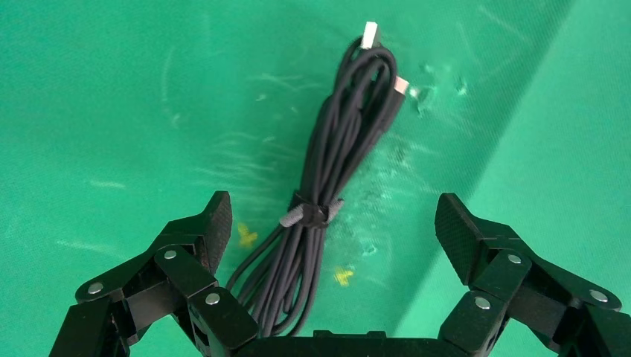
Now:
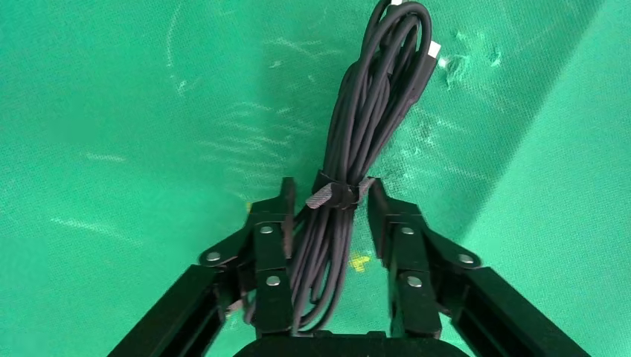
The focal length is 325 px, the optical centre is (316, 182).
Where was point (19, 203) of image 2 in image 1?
[28, 227]
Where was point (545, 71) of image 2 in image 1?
[508, 98]
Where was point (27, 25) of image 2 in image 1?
[37, 68]
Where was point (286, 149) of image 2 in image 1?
[273, 174]
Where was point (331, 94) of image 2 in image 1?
[312, 123]
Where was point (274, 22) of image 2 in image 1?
[259, 60]
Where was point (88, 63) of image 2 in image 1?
[91, 100]
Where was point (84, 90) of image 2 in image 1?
[87, 124]
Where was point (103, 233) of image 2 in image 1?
[106, 254]
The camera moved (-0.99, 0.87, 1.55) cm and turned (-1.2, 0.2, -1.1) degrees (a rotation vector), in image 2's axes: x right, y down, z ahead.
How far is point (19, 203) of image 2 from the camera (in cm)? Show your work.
In image 1: (28, 227)
Lens distortion: small
With the camera's turn undone = (28, 227) rotated by (1.2, -0.2, 1.1) degrees = (26, 215)
Shift in y = 215 - 203 = 12 px
Pixels from centre = 215 - 182 = 33 px
Depth = (focal length * move down - pixels from centre * move ahead) / shift = (325 * 0.87 - 33 * 1.55) / 12 = (282.75 - 51.15) / 12 = 231.6 / 12 = 19.3 cm
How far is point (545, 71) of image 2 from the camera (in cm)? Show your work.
In image 1: (508, 98)
Lens distortion: small
With the camera's turn undone = (508, 98) rotated by (1.2, -0.2, 1.1) degrees = (509, 95)
Shift in x = 509 - 545 = -36 px
Pixels from centre = 509 - 316 = 193 px
Depth = (focal length * move right - pixels from centre * move ahead) / shift = (325 * (-0.99) - 193 * 1.55) / (-36) = (-321.75 - 299.15) / (-36) = -620.9 / (-36) = 17.2 cm
